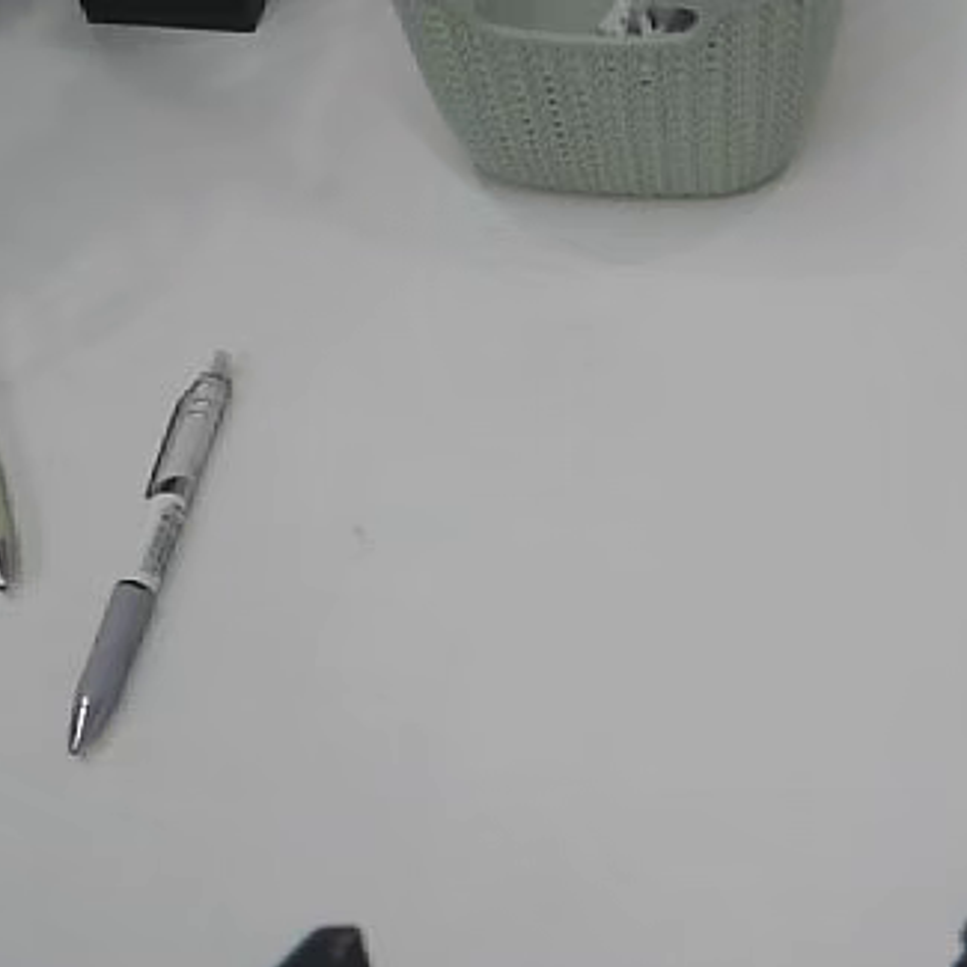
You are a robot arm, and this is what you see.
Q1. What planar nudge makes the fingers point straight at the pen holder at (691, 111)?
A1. The move is 21 mm right and 38 mm up.

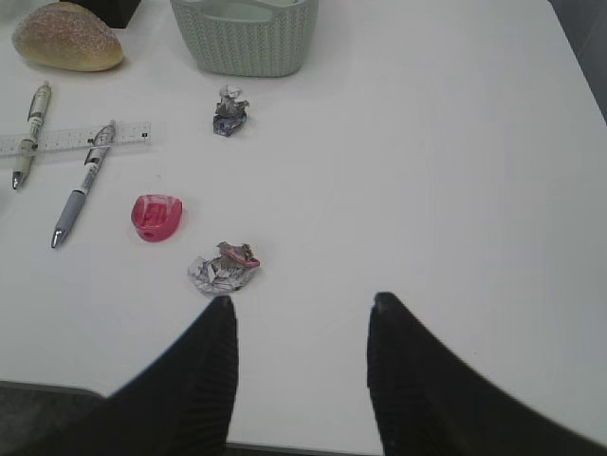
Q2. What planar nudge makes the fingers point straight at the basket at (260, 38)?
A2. The move is 33 mm left and 35 mm up.

